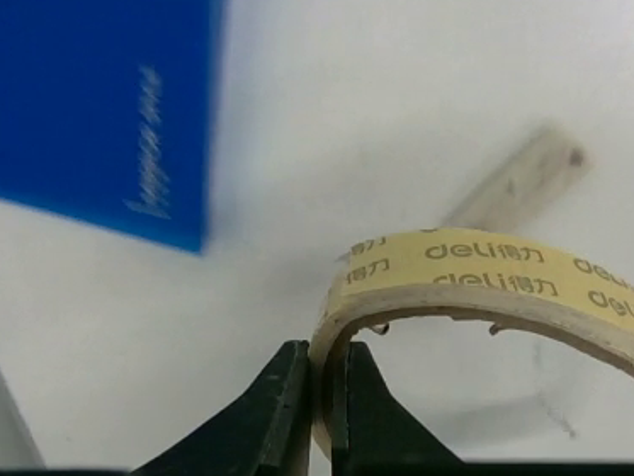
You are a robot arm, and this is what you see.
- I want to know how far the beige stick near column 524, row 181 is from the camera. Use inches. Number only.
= 9.1
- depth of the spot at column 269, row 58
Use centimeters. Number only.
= 26.3
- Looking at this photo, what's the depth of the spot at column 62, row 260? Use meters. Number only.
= 0.315
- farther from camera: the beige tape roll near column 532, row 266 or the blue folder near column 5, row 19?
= blue folder
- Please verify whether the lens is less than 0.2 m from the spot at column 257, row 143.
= no
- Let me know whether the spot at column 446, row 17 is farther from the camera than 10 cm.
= yes
